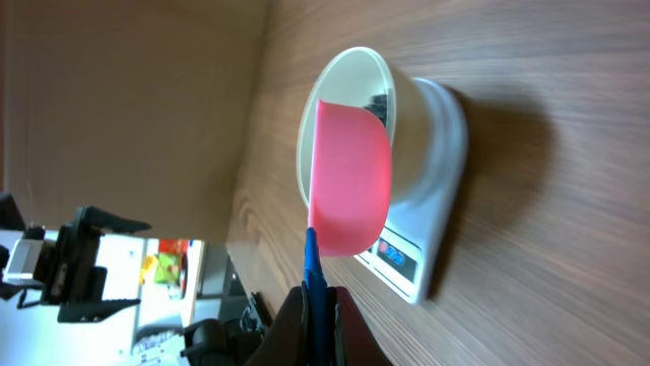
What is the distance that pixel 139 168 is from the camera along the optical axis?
36.77 inches

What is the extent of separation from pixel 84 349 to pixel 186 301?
3.489 feet

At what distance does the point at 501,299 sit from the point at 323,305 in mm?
240

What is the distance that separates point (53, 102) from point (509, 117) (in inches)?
38.92

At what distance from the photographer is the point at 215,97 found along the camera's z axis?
97.0 centimetres

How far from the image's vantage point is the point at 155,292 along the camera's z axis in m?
2.31

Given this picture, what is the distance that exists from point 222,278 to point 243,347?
6.274 ft

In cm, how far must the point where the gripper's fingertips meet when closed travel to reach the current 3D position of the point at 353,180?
4.6

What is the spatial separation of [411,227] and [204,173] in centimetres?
83.1

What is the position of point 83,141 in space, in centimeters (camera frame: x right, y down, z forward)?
(-62.4, -10.6, 85.6)

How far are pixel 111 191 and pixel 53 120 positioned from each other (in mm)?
223

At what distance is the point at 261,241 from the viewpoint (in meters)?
0.80

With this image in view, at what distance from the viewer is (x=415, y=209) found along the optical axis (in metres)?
0.32

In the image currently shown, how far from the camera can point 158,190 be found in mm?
977

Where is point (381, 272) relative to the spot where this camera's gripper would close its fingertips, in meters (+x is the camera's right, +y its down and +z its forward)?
(0.067, 0.067, 0.276)

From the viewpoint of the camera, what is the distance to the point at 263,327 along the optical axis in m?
0.65

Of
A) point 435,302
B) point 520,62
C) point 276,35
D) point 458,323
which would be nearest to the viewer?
point 520,62

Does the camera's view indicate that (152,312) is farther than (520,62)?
Yes

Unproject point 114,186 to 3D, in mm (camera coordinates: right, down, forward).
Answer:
(-583, 12, 919)

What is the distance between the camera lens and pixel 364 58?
1.029 ft

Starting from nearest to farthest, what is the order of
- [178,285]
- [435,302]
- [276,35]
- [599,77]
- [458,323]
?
[599,77] < [458,323] < [435,302] < [276,35] < [178,285]

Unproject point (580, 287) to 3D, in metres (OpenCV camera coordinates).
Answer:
(0.172, 0.070, 0.216)

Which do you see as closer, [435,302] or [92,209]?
[435,302]

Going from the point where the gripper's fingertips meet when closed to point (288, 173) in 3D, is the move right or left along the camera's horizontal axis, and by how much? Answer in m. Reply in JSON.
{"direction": "left", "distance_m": 0.067}

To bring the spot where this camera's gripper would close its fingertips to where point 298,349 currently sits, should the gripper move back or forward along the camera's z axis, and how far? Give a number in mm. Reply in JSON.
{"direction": "back", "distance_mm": 34}

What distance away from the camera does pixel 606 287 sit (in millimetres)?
204

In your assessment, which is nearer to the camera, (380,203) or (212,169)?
(380,203)
